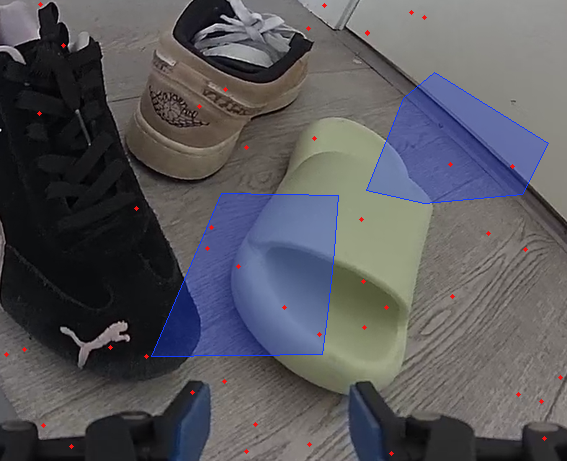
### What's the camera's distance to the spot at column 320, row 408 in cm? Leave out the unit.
28

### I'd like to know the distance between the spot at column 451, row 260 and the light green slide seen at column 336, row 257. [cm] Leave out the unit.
18

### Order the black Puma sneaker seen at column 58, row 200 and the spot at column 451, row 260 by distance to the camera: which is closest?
black Puma sneaker seen at column 58, row 200

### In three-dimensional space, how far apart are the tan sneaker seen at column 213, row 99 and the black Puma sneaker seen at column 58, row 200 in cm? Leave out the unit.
12

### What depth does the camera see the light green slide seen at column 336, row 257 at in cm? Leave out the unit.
27

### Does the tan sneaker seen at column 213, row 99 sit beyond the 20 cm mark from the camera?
yes

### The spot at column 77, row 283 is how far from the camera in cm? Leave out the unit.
21

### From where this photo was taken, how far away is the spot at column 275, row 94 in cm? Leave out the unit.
33

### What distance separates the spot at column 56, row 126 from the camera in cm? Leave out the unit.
23

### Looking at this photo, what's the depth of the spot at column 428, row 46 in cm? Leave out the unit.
58

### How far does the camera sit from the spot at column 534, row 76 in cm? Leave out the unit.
51

